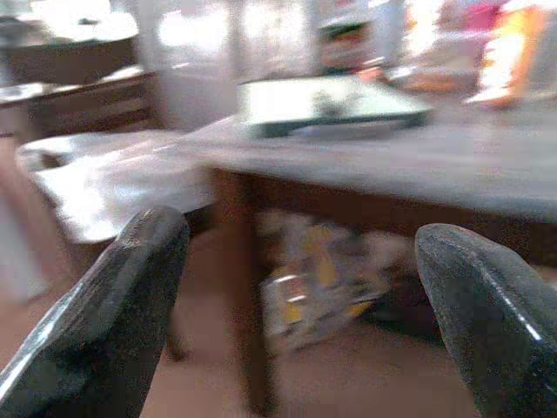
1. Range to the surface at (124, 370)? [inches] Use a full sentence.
Looking through the camera, the surface at (124, 370) is about 2.6 in away.
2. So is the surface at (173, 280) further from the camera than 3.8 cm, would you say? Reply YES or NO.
YES
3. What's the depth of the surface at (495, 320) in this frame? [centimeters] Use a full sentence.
The camera is separated from the surface at (495, 320) by 6.7 cm.
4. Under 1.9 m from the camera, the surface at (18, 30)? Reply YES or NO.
YES
